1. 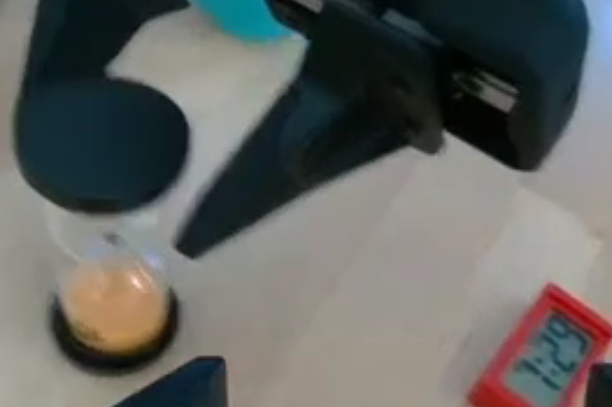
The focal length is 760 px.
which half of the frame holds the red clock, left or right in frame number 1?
Right

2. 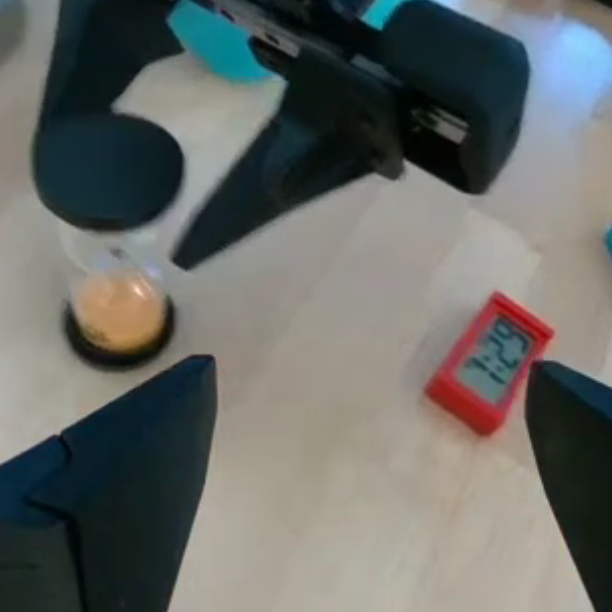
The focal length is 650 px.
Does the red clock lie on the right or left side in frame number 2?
Right

